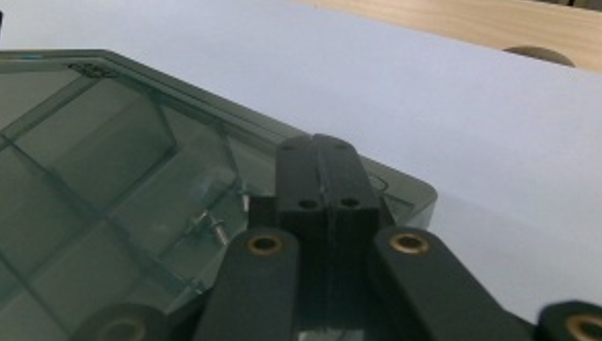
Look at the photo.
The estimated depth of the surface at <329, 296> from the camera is 81 mm.
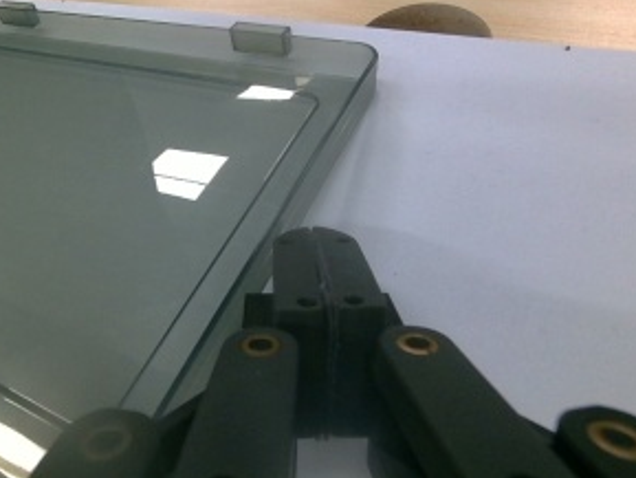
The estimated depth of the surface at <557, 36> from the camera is 177 mm.
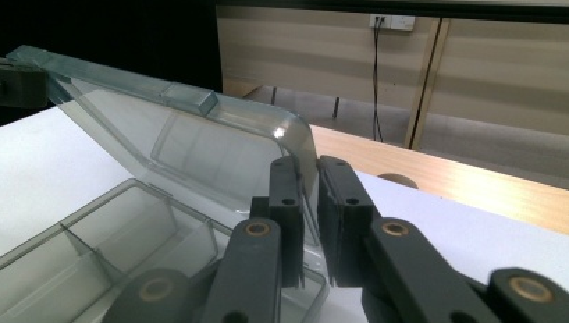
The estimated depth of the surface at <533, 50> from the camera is 1087 mm.
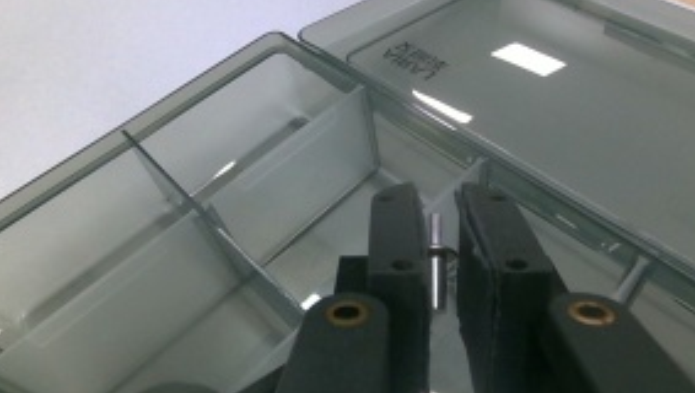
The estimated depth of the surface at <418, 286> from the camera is 76 mm.
